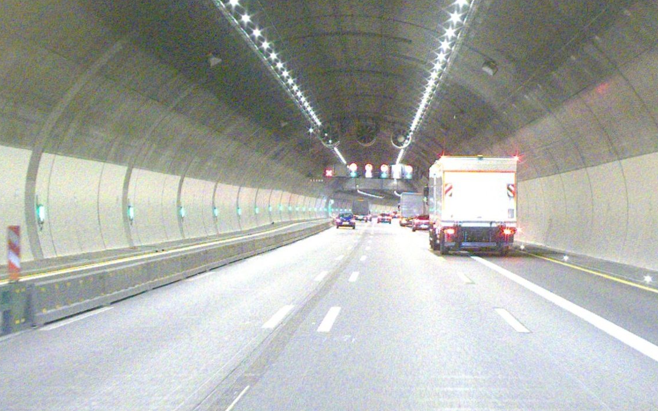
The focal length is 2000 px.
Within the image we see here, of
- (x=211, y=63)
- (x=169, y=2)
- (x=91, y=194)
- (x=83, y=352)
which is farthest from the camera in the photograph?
(x=211, y=63)

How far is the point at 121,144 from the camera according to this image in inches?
2621

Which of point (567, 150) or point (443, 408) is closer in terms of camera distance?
point (443, 408)

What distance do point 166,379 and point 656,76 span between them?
97.9 ft

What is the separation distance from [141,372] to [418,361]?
316 centimetres

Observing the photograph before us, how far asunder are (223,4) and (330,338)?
114ft

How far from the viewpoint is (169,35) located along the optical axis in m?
57.7

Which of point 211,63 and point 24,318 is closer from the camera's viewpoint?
point 24,318

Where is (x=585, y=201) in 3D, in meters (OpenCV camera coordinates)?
(9.95, -0.15, 77.25)

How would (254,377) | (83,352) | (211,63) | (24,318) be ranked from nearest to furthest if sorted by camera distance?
(254,377)
(83,352)
(24,318)
(211,63)

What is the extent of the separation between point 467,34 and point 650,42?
2534 centimetres

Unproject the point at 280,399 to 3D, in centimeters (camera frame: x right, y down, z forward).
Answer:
(-39, 156, 1622)

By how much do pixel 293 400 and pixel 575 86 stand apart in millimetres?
45880

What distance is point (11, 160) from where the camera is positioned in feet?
164

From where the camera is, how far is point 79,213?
199ft

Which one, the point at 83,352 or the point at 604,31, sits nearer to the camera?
the point at 83,352

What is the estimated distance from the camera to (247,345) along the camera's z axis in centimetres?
2223

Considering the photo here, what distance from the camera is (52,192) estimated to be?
5607cm

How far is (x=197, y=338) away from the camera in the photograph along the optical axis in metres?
23.5

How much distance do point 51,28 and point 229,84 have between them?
33733mm

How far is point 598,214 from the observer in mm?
71780

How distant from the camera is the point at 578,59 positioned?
55307mm

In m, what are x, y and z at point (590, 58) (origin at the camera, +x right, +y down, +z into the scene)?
(6.95, -3.88, 53.02)
